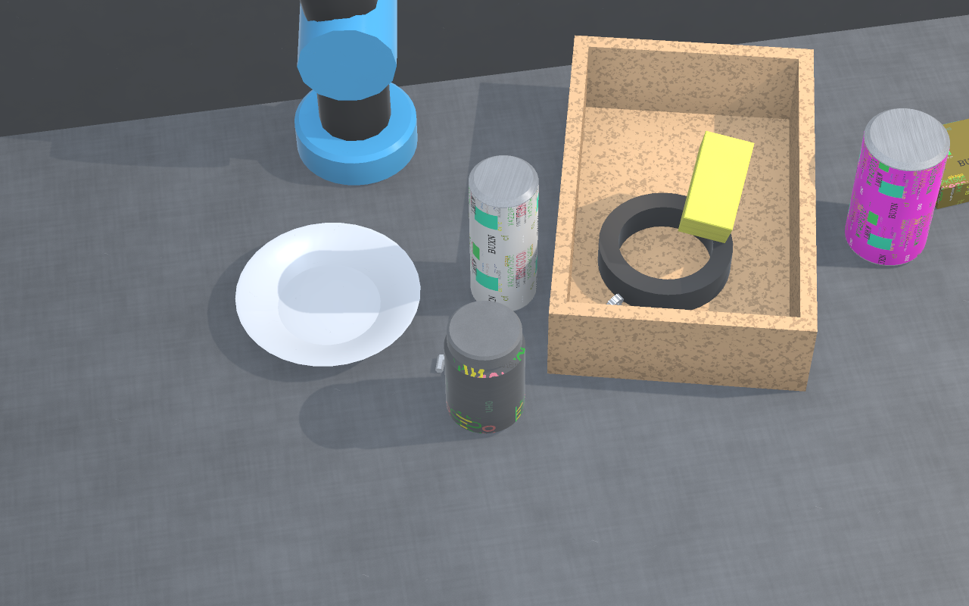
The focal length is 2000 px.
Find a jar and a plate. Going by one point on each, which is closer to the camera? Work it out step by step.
Jar: at (484, 367), depth: about 145.6 cm
Plate: at (328, 294), depth: about 160.6 cm
Comparison: 145.6 < 160.6
Answer: jar
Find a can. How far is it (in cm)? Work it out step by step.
Location: (503, 231)
Opposite edges: (469, 233), (537, 233)
Apparent size = 537 - 469 = 68 px
Actual size: about 5.2 cm
Depth = focal length * actual size / apparent size = 2000 * 5.2 / 68 = 152.9 cm
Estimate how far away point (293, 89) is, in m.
2.20
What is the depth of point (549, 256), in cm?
163.4
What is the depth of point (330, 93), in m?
1.61
